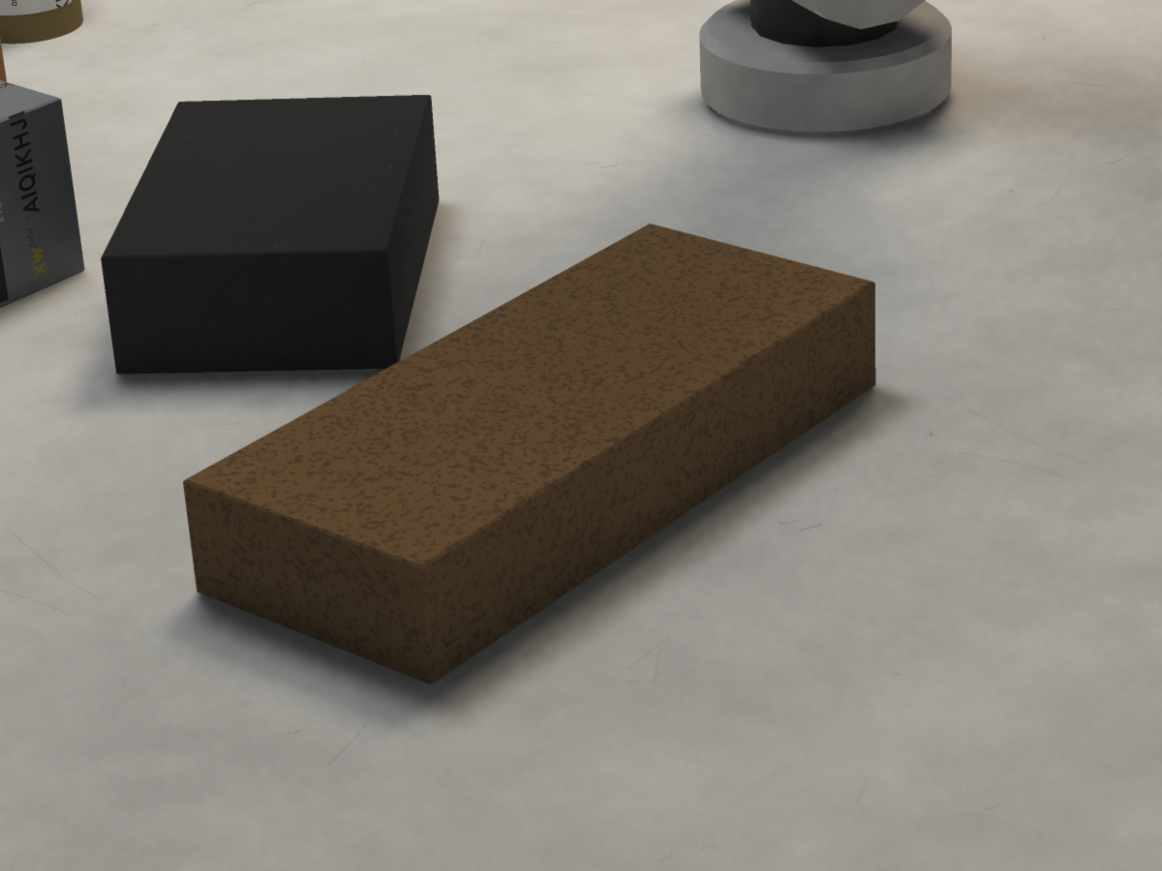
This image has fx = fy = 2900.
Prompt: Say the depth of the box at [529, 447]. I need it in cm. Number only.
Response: 94.4

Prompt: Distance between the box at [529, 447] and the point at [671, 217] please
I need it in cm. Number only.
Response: 29.6

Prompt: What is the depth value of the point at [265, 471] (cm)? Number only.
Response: 93.8

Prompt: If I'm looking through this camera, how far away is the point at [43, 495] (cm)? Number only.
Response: 102.3

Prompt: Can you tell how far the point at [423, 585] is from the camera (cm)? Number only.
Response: 88.1

